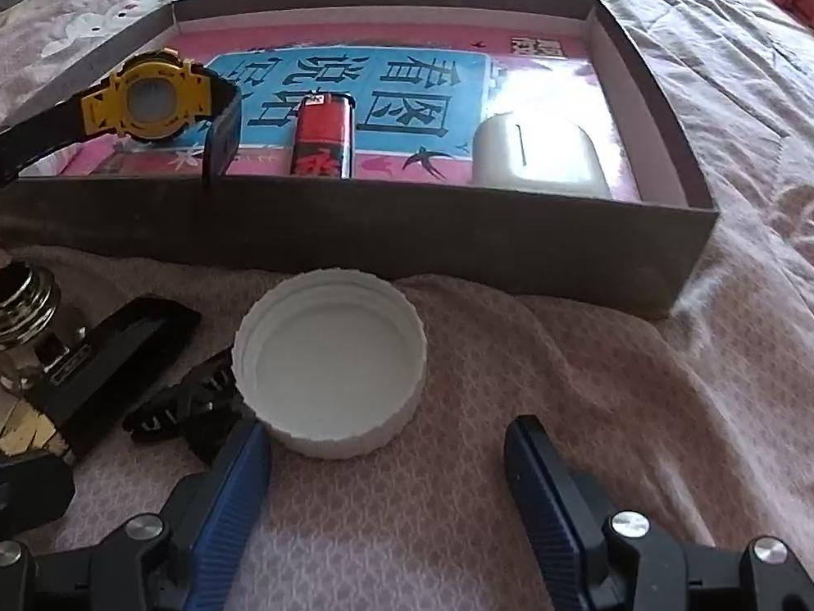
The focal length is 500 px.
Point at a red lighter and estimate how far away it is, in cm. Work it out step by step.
Position in the image: (325, 117)
Opposite edges: (296, 133), (353, 136)
Apparent size = √((353 - 296)² + (136 - 133)²) = 57 px
Actual size ≈ 2.2 cm
Distance from the camera = focal length × actual size / apparent size = 500 × 2.2 / 57 = 19.3 cm
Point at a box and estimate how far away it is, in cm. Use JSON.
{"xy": [630, 251], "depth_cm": 12.7}
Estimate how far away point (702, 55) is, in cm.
29.3
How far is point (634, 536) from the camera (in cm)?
6.9
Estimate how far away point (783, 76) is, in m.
0.28
